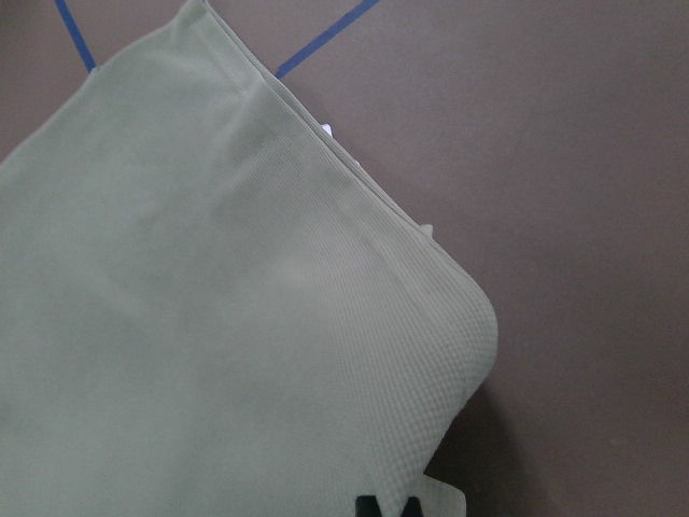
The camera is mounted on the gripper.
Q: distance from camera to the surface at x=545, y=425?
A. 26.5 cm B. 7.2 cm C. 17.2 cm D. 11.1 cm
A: A
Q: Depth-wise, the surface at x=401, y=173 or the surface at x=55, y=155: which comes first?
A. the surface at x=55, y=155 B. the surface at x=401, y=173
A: B
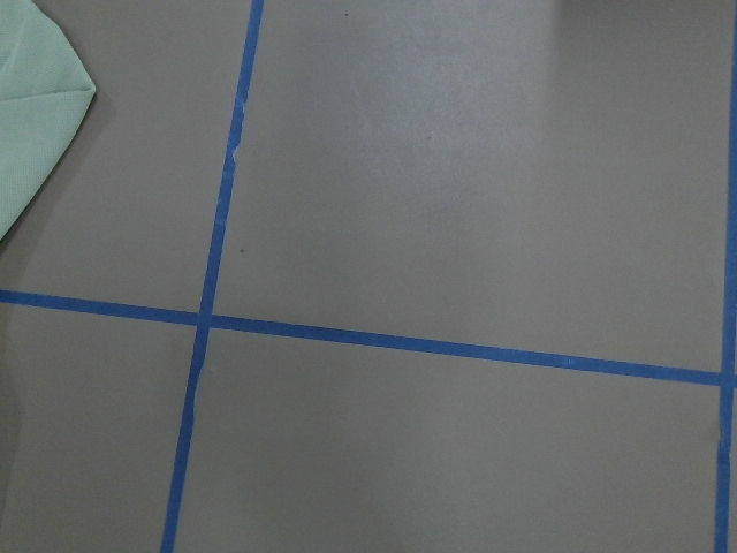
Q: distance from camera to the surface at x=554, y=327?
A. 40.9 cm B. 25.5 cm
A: A
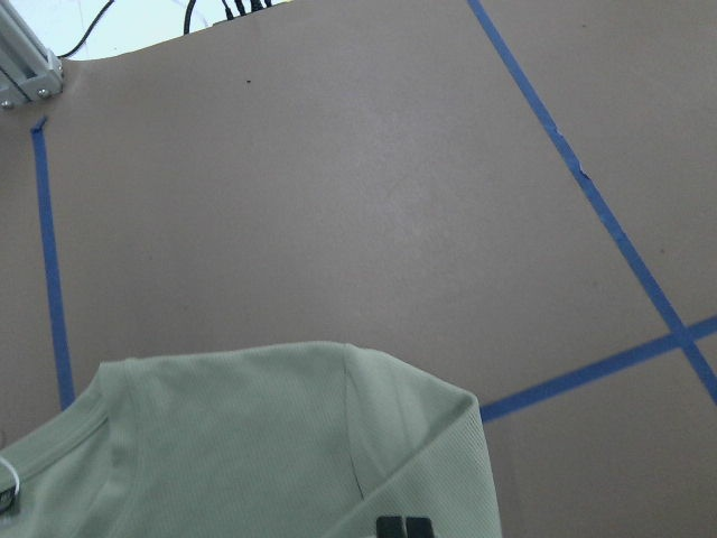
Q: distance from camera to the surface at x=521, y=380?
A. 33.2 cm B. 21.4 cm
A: A
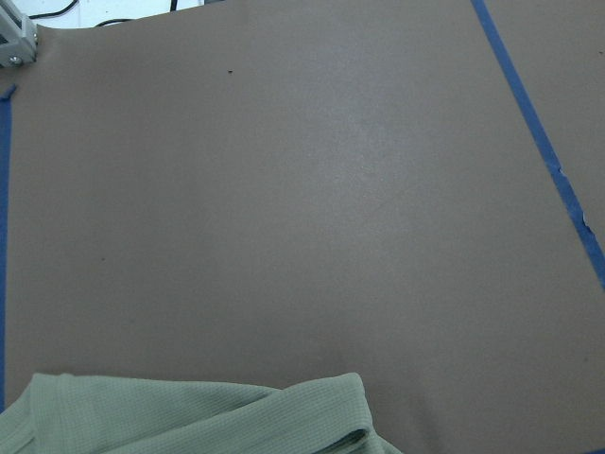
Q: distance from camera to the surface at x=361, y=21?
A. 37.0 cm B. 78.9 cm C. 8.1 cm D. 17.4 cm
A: A
